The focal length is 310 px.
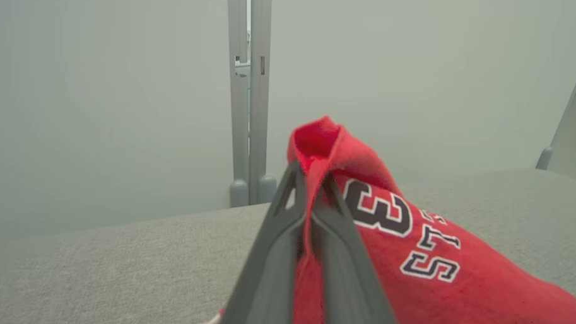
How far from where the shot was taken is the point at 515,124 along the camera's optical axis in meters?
0.893

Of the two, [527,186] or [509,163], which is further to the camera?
[509,163]

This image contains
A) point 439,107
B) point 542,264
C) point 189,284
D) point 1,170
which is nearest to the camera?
point 189,284

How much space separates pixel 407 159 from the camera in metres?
0.808

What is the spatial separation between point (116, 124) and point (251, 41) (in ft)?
0.922

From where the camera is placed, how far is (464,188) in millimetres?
456

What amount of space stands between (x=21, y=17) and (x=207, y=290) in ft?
1.600

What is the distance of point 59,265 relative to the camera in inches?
11.17

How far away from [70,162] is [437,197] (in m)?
0.608

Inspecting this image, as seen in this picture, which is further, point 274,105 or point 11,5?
point 274,105

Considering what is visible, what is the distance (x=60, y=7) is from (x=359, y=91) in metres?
0.550

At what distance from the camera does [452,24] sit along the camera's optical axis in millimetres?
676

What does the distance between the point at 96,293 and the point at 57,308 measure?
2.7cm

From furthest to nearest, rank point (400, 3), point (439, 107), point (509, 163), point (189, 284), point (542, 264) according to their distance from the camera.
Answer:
point (509, 163) → point (439, 107) → point (400, 3) → point (542, 264) → point (189, 284)

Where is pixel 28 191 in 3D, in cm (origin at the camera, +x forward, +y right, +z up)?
(54.6, -46.0, -5.2)

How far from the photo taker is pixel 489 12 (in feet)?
2.274

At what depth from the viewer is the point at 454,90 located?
2.490 ft

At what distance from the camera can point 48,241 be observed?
1.057 ft

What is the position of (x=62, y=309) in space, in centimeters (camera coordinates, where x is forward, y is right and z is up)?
(23.6, -17.1, -11.3)

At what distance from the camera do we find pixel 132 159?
1.903 feet

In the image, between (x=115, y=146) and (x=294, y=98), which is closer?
(x=115, y=146)

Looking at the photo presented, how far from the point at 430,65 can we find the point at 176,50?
55.5 cm

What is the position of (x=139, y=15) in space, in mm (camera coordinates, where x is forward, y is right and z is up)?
(485, -236, 234)
